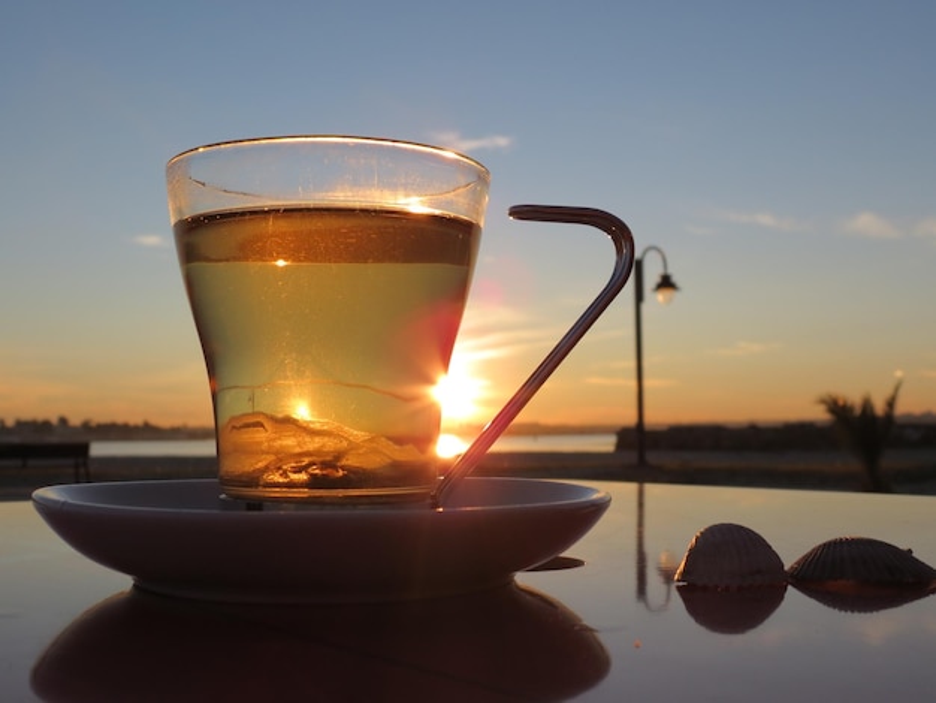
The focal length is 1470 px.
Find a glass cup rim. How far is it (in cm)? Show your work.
Position in the image: (331, 141)
Endpoints: (169, 159), (489, 171)
Size in pixels = √((489 - 169)² + (171 - 159)²) = 320 px
True size ≈ 8.8 cm
Depth = focal length · true size / size in pixels = 1470 · 8.8 / 320 = 40.4 cm
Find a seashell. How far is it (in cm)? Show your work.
Position in the image: (730, 560)
Endpoints: (682, 558), (782, 561)
Size in pixels = √((782 - 682)² + (561 - 558)²) = 100 px
True size ≈ 2.5 cm
Depth = focal length · true size / size in pixels = 1470 · 2.5 / 100 = 36.8 cm
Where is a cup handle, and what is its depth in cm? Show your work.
Position in the image: (562, 346)
Endpoints: (440, 507), (610, 214)
Size in pixels = √((610 - 440)² + (507 - 214)²) = 339 px
True size ≈ 9.0 cm
Depth = focal length · true size / size in pixels = 1470 · 9.0 / 339 = 39.0 cm
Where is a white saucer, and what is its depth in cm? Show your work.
Position in the image: (320, 540)
Endpoints: (60, 536), (598, 518)
Size in pixels = √((598 - 60)² + (536 - 518)²) = 538 px
True size ≈ 12.2 cm
Depth = focal length · true size / size in pixels = 1470 · 12.2 / 538 = 33.3 cm
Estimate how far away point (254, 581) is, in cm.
33.0
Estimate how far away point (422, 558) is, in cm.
33.1
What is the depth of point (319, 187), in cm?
40.8
